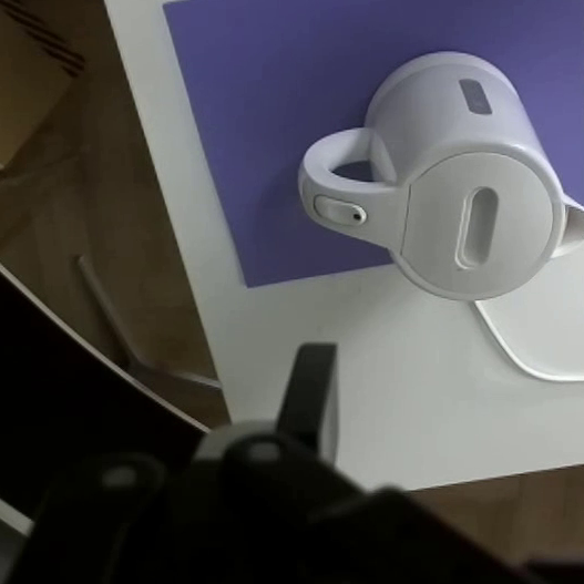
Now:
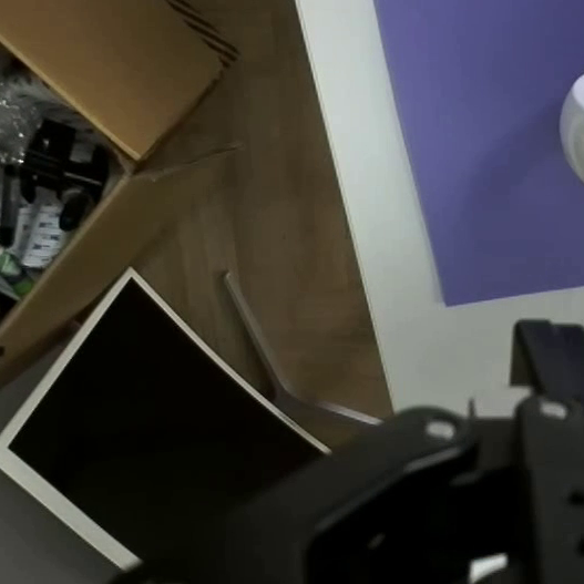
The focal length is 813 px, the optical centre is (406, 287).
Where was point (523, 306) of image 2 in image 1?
[303, 287]
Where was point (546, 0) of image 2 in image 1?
[303, 82]
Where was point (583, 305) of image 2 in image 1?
[344, 284]
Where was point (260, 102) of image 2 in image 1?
[108, 105]
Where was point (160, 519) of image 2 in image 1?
[26, 473]
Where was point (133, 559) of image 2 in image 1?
[4, 506]
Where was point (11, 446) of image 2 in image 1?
out of view
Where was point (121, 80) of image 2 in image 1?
out of view
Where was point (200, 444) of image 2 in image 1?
[60, 409]
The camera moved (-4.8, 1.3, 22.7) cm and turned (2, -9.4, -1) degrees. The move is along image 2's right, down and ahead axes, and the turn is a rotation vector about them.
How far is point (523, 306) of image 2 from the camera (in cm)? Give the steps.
In image 1: (303, 287)
Lens distortion: small
Corrected for the turn = (303, 287) rotated by (-2, 9.4, 1) degrees = (437, 315)
Parallax in x = 437 - 523 = -86 px
Pixels from centre = 437 - 406 = 31 px
Depth = (focal length × move right - pixels from centre × move ahead) / parallax = (813 × (-4.8) - 31 × 22.7) / (-86) = (-3902.4 - 703.7) / (-86) = -4606.1 / (-86) = 53.6 cm
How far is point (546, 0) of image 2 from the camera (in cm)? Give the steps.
In image 1: (303, 82)
Lens distortion: small
Corrected for the turn = (303, 82) rotated by (-2, 9.4, 1) degrees = (441, 113)
Parallax in y = 113 - 0 = 113 px
Pixels from centre = 113 - 287 = -174 px
Depth = (focal length × move down - pixels from centre × move ahead) / parallax = (813 × 1.3 - (-174) × 22.7) / 113 = (1056.9 - (-3949.8)) / 113 = 5006.7 / 113 = 44.3 cm
